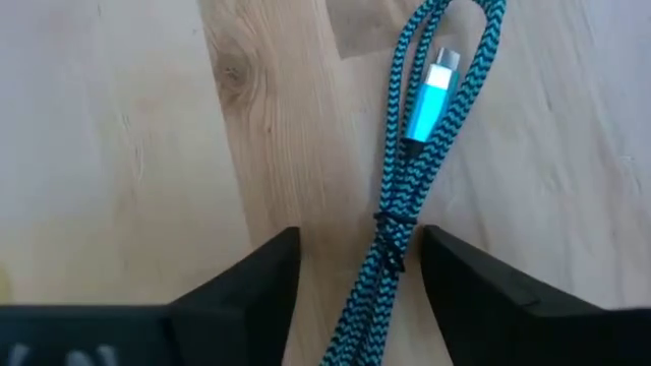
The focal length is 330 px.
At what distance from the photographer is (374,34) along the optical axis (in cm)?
10.0

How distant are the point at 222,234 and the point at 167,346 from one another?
0.069m

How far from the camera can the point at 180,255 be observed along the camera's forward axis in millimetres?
101

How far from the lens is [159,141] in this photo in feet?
0.336

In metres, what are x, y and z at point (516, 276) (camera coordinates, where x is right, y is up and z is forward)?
(0.040, -0.020, 0.071)

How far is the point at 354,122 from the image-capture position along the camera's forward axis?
0.099 m

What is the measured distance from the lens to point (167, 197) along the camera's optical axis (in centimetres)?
10.2

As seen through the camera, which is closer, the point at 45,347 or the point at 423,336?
the point at 45,347

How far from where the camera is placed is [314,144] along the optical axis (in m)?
0.099

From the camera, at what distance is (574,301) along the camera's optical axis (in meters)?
0.061

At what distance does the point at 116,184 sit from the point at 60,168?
18 millimetres

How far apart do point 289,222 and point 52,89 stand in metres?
0.086

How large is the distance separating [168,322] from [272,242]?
0.056 metres

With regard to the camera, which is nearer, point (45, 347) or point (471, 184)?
point (45, 347)

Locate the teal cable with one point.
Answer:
(413,153)

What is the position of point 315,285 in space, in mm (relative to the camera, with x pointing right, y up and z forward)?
(-4, -30, 98)

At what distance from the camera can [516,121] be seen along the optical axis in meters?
0.098
